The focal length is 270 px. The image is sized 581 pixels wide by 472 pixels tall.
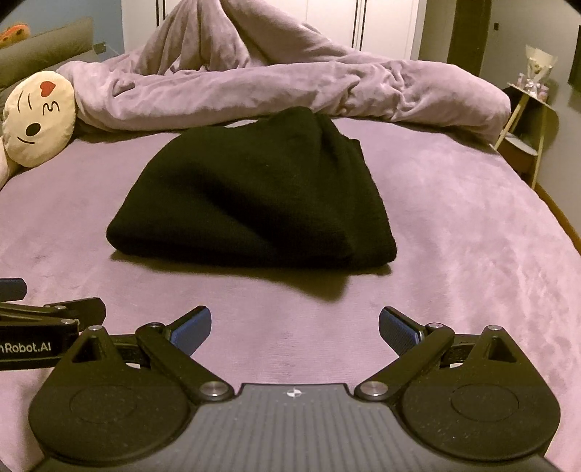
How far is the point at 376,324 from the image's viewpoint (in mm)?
219

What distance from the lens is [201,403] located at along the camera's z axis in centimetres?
5.3

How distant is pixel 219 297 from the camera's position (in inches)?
9.20

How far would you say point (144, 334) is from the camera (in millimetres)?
79

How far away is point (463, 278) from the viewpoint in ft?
0.851

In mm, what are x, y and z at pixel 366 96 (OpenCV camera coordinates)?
(173, -363, 563)

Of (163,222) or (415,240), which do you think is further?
(415,240)

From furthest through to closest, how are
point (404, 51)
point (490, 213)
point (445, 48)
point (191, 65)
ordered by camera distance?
point (445, 48)
point (404, 51)
point (191, 65)
point (490, 213)

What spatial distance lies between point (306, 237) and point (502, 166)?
0.593 metres

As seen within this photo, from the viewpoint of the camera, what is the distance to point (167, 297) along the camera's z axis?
9.03 inches

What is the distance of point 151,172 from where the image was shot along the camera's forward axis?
24.9 centimetres

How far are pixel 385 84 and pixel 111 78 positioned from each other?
713 mm

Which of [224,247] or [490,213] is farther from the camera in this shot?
[490,213]

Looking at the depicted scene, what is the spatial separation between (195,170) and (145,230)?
0.076 meters

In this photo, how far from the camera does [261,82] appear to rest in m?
0.531

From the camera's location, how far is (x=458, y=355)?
0.264 feet

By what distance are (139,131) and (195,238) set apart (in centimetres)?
52.0

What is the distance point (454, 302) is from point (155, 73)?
106.2 centimetres

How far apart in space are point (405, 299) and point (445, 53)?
3607mm

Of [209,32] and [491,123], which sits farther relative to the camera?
[209,32]

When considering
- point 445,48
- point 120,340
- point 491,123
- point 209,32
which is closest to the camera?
point 120,340

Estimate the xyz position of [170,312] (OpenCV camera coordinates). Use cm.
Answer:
(-11.0, 5.7, 21.9)

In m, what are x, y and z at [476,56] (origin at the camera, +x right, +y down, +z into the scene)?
(1.914, -2.014, 1.831)
